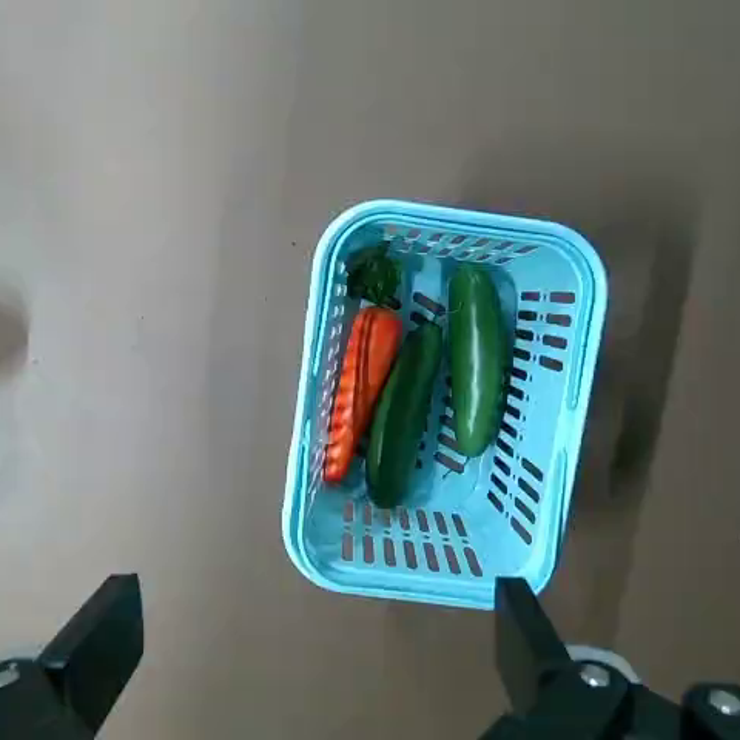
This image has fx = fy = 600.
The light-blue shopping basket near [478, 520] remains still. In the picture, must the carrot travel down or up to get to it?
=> down
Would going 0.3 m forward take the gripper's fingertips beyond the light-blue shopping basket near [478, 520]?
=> no
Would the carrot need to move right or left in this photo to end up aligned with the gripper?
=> left
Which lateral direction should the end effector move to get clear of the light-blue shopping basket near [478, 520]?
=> left
